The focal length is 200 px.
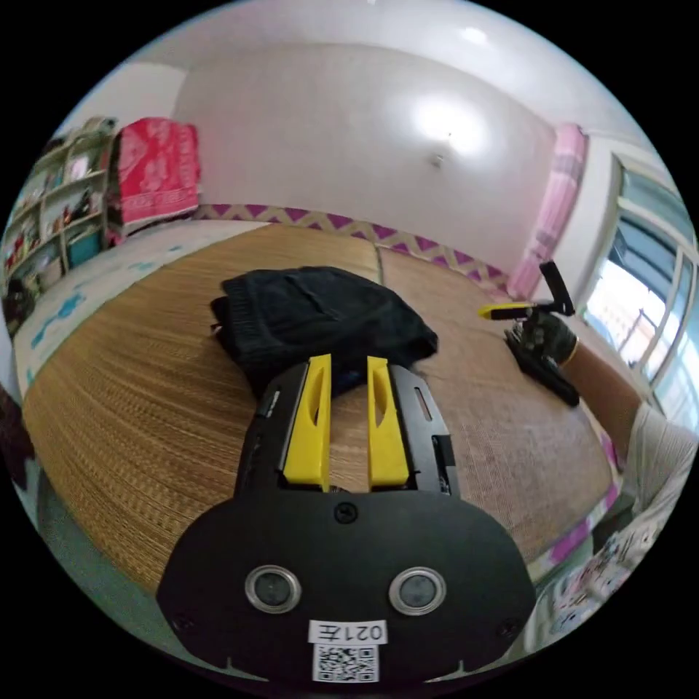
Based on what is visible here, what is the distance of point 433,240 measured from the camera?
1658mm

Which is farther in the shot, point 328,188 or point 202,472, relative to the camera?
point 328,188

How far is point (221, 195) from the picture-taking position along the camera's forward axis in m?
1.371

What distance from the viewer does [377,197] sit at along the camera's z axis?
1452 mm

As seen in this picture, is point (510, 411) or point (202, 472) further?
point (510, 411)

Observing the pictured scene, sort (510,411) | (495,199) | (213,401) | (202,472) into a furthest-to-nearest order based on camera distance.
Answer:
(495,199)
(510,411)
(213,401)
(202,472)

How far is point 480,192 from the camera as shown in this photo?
1.252 meters

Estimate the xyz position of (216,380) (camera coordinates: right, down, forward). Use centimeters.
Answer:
(-25.4, 4.5, 33.2)

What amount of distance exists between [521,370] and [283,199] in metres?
2.114

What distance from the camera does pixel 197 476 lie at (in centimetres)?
21.0

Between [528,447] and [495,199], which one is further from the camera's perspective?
[495,199]

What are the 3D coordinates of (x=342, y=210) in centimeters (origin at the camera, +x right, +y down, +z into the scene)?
(-9.3, -128.5, 154.6)

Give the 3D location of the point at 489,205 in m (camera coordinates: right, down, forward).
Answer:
(1.245, -1.373, 1.310)

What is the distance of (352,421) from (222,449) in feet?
0.723

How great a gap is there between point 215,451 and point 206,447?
0.057 ft

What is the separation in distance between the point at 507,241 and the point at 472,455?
2.163 m

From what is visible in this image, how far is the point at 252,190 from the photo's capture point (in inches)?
54.08

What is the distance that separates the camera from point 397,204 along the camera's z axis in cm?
147.9

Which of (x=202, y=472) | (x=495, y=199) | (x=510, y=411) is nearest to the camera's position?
(x=202, y=472)

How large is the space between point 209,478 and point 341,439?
0.706 feet

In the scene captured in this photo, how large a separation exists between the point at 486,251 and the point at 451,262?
386 millimetres

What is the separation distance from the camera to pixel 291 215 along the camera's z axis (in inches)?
61.58

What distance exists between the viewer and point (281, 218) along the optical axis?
61.87 inches
